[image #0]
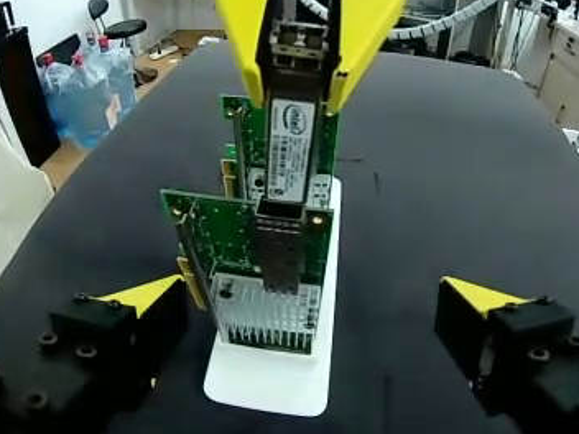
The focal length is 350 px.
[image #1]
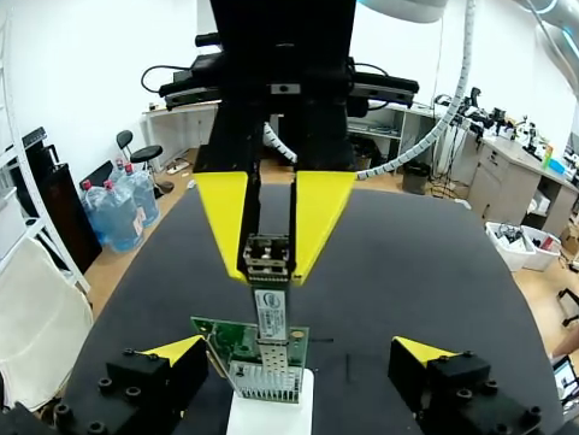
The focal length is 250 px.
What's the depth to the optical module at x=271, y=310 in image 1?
roughly 10.8 cm
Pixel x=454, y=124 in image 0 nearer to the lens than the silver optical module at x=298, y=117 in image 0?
no
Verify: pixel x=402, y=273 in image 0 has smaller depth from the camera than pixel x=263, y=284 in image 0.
no
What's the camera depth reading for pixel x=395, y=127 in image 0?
roughly 43.1 cm
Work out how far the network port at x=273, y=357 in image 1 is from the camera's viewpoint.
roughly 13.3 cm
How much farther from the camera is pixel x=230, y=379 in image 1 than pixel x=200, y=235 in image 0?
2.8 cm
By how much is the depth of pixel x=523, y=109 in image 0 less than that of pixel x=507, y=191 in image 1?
80.6 cm
